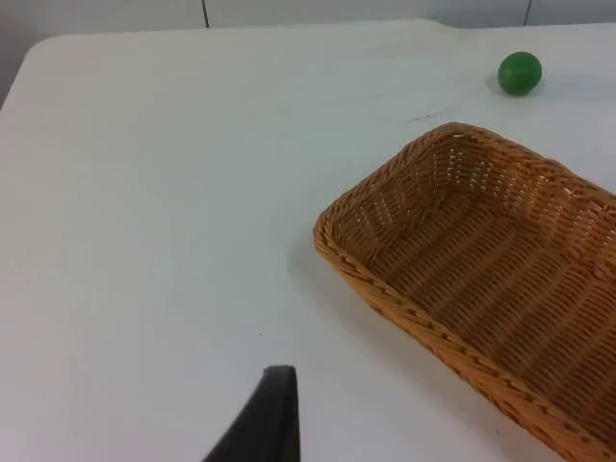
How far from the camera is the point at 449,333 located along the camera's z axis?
0.386 metres

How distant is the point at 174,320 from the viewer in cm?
46.8

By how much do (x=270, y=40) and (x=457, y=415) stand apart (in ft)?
1.676

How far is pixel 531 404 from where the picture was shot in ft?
1.183

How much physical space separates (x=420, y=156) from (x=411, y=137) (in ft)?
0.352

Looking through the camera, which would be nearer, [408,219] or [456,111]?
[408,219]

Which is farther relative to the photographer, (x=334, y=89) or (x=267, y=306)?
(x=334, y=89)

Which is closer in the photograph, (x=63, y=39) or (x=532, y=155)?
(x=532, y=155)

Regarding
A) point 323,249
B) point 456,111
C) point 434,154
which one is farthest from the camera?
point 456,111

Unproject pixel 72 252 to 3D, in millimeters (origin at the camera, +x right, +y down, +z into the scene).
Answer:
(-208, 10, 517)

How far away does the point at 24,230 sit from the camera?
534 mm

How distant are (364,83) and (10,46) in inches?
18.34

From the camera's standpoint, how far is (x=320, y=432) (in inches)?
16.03

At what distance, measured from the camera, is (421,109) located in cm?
63.5

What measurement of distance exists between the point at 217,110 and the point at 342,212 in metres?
0.258

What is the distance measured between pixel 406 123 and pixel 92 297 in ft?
1.157

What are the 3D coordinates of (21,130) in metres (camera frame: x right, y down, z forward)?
(-0.306, -0.117, 0.629)

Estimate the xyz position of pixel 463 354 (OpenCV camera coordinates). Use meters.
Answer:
(0.097, 0.072, 0.379)

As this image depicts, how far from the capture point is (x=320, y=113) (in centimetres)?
63.6

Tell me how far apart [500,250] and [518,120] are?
188 mm

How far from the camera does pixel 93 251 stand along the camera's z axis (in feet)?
1.693

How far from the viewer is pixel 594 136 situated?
1.965 feet

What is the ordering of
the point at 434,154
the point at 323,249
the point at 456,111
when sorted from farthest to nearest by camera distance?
the point at 456,111 → the point at 434,154 → the point at 323,249
